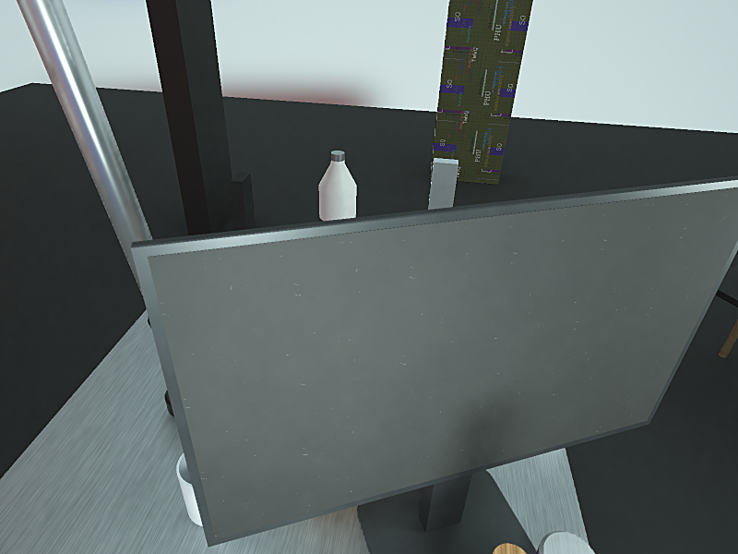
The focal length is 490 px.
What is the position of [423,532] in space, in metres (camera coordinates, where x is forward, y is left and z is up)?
(0.691, -0.077, -0.357)

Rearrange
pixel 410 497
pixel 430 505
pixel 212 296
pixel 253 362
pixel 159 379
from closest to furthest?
pixel 212 296 → pixel 253 362 → pixel 430 505 → pixel 410 497 → pixel 159 379

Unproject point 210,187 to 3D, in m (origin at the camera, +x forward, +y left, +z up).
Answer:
(2.527, 0.810, 0.456)

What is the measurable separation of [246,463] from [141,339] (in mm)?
647

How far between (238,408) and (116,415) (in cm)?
53.8

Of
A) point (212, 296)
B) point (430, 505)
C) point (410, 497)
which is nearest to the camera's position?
point (212, 296)

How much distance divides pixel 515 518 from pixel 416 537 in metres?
0.15

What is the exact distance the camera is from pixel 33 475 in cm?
75.4

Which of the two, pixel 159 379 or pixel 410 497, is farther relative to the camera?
pixel 159 379

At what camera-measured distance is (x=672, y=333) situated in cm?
59.8

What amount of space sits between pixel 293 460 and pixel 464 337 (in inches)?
8.41

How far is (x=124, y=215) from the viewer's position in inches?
25.30

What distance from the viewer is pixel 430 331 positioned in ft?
1.53

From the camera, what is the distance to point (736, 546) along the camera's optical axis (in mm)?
1326

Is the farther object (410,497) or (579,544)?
(410,497)

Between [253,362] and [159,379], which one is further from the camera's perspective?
[159,379]

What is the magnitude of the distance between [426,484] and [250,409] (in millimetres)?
274

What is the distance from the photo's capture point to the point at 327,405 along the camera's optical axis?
47.6 cm

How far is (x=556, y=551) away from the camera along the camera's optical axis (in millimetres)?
562

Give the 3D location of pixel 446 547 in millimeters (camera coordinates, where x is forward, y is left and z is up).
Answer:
(674, -105, -369)

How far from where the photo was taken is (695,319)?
596 mm

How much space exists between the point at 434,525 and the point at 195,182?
2158 millimetres

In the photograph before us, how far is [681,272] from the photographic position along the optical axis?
0.54 m
